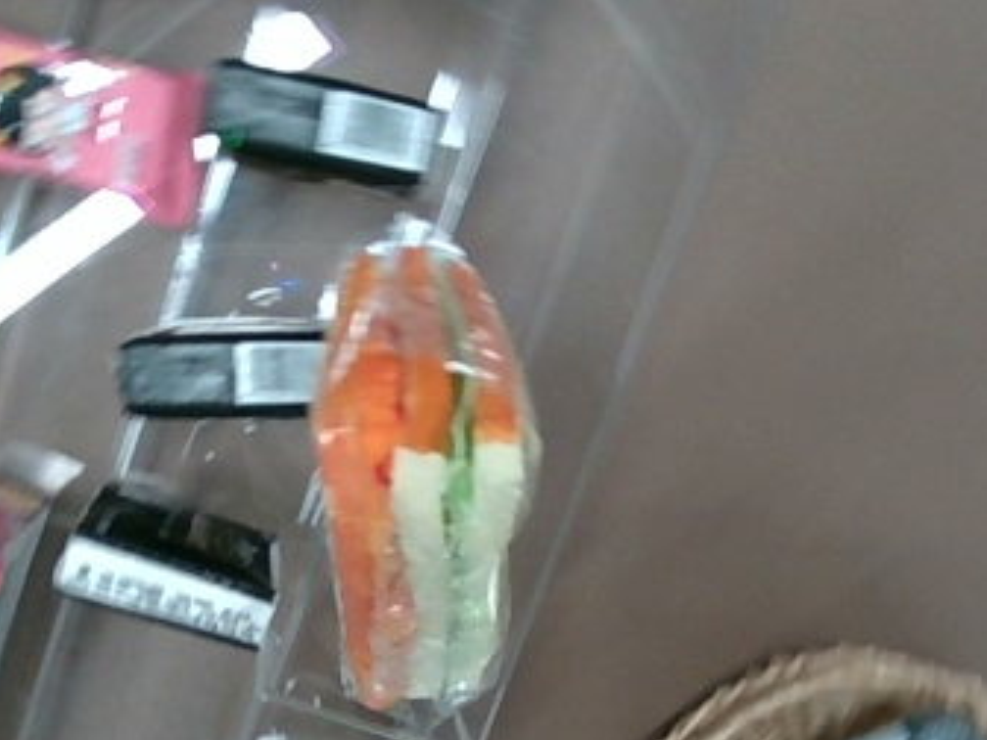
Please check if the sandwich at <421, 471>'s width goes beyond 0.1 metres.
nope
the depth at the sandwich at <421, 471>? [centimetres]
27.5 centimetres
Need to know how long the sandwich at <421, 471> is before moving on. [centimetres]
15.5 centimetres
